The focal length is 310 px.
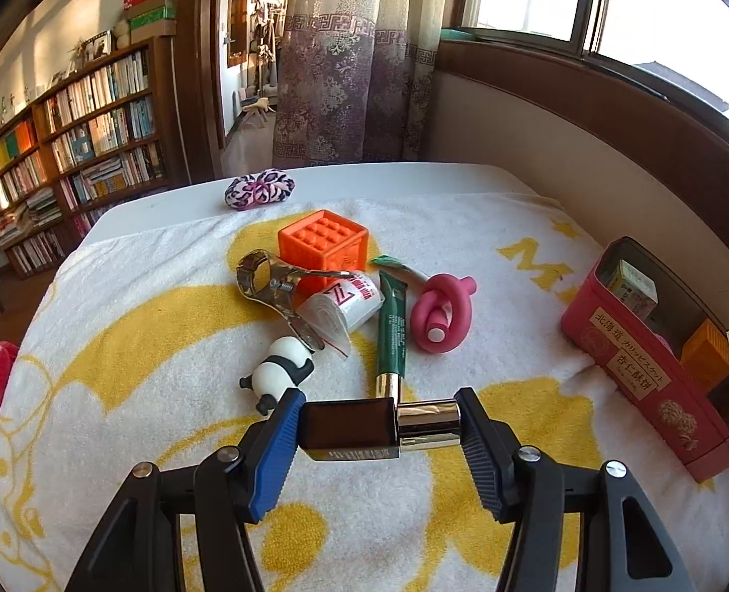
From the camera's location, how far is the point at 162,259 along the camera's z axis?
29.4 centimetres

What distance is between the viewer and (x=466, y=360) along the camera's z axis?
0.218 meters

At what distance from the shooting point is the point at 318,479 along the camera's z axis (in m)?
0.151

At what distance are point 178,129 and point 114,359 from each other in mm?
1576

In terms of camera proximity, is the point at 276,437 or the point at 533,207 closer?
the point at 276,437

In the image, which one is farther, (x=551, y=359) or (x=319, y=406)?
(x=551, y=359)

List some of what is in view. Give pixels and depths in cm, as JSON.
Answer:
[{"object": "orange cube", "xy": [325, 249], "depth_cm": 22.9}, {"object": "panda", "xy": [279, 372], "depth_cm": 17.7}, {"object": "pink knot", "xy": [443, 316], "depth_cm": 21.6}, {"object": "towel", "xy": [123, 321], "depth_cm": 22.6}, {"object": "bottle", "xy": [350, 429], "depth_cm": 10.3}, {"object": "green tube", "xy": [392, 331], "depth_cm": 21.6}]

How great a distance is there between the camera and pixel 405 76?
0.753 m

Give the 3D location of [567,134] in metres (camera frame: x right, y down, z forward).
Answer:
(0.352, -0.294, 0.408)

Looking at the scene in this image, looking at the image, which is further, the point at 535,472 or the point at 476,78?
the point at 476,78

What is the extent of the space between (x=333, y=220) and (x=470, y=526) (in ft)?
0.810

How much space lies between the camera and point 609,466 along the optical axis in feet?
0.185

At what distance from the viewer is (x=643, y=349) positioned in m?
0.165

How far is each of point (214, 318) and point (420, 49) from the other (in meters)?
0.925

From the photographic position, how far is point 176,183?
133.4 centimetres

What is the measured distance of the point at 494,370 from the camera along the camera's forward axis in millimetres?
212

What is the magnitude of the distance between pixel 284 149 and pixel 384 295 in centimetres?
76.2

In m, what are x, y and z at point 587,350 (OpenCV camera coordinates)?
(0.192, 0.045, 0.214)
